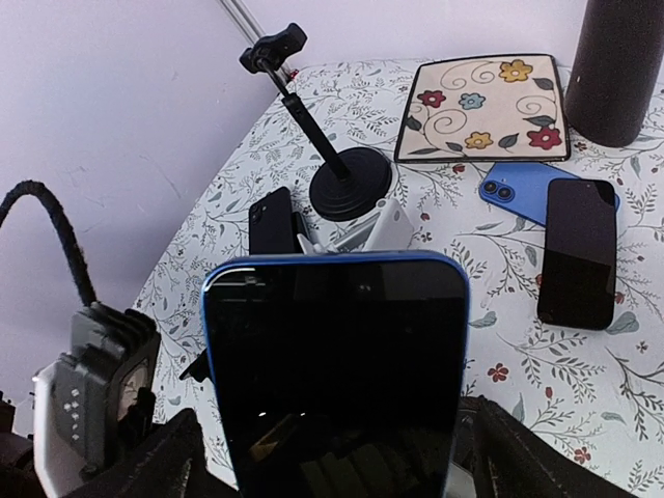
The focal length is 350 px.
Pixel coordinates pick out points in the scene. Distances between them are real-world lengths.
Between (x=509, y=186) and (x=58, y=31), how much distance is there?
0.71 m

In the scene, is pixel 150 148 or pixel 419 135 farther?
pixel 150 148

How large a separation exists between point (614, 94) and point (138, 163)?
72.1 centimetres

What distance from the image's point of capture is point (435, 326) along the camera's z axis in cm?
8.8

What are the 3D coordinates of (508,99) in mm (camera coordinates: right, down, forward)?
(227, -191, 390)

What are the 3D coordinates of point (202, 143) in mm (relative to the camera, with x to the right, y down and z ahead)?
(-267, -212, 673)

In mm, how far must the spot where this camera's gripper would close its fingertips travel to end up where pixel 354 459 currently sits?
14

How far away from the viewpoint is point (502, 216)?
33.3 centimetres

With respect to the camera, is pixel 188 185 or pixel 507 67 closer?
pixel 507 67

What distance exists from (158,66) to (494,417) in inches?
27.89

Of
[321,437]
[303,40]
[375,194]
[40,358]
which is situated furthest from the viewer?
[40,358]

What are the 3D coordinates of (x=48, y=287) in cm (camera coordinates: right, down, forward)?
(-51.9, 7.4, 49.8)

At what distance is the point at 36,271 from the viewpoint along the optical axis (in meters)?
0.47

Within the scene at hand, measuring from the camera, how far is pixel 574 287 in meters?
0.26

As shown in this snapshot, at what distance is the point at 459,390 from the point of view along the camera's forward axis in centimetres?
9.1

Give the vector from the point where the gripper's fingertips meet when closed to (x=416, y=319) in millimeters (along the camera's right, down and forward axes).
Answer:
(20, -34, -6)

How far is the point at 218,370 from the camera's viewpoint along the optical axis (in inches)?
3.58

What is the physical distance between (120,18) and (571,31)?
713 millimetres

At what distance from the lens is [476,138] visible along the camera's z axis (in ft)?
1.26

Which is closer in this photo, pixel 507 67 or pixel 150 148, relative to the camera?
pixel 507 67

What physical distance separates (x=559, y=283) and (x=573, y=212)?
7.3 centimetres

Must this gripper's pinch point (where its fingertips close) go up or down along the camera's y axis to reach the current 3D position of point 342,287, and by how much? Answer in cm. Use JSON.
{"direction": "up", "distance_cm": 4.2}

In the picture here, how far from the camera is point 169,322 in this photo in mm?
492

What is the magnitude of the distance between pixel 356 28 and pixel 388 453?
0.64m

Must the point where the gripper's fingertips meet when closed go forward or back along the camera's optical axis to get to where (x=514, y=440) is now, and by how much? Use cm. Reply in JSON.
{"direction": "back", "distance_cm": 2.4}

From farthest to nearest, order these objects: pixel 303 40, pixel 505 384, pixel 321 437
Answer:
pixel 303 40, pixel 505 384, pixel 321 437

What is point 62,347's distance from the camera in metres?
0.54
